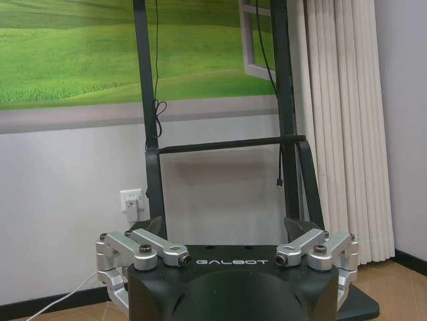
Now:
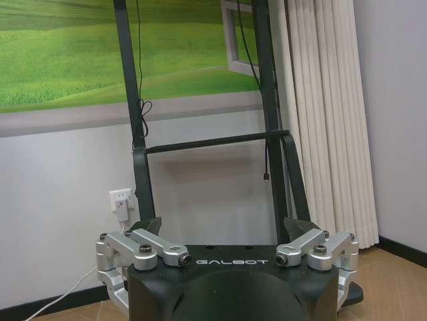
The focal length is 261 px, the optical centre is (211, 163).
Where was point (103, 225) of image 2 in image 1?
[112, 225]
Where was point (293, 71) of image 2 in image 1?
[311, 76]
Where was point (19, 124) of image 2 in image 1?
[35, 120]
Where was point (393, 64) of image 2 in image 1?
[415, 71]
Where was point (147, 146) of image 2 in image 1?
[159, 147]
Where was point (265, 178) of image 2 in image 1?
[278, 183]
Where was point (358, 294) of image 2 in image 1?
[374, 309]
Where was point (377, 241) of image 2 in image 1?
[393, 255]
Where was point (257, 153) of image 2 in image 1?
[271, 158]
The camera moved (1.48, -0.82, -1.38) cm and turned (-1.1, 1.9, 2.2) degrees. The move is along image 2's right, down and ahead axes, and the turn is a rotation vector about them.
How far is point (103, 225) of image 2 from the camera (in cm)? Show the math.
Match in image 1: (112, 225)
Lens distortion: small
Without the rotation = (112, 225) rotated by (1.1, -1.9, -2.2) degrees = (105, 224)
Shift in x = 105 - 103 = 2 px, too small to triangulate
Estimated depth: about 102.7 cm
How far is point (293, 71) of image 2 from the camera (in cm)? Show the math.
Match in image 1: (311, 76)
Lens distortion: small
Without the rotation = (311, 76) rotated by (1.1, -1.9, -2.2) degrees = (298, 68)
Shift in x = 298 - 293 = 5 px, too small to triangulate
Estimated depth: about 103.8 cm
